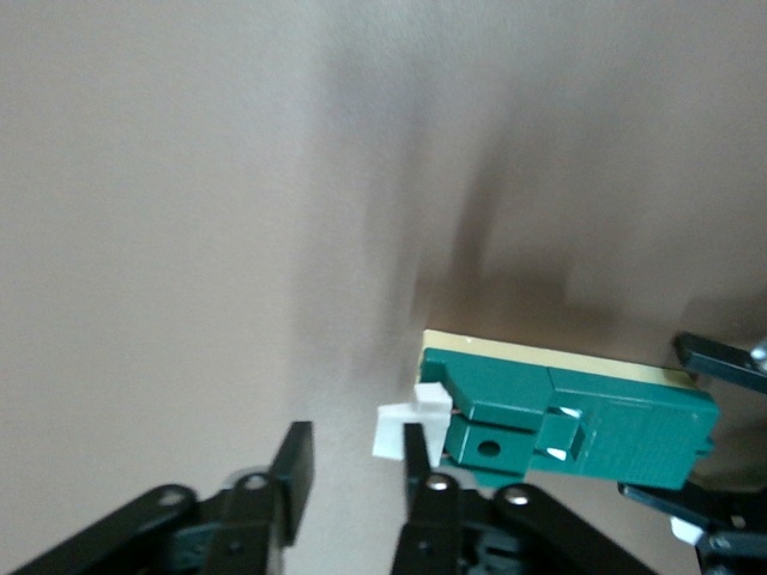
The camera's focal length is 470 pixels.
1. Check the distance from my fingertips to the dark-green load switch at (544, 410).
I'd put it at 71 millimeters.
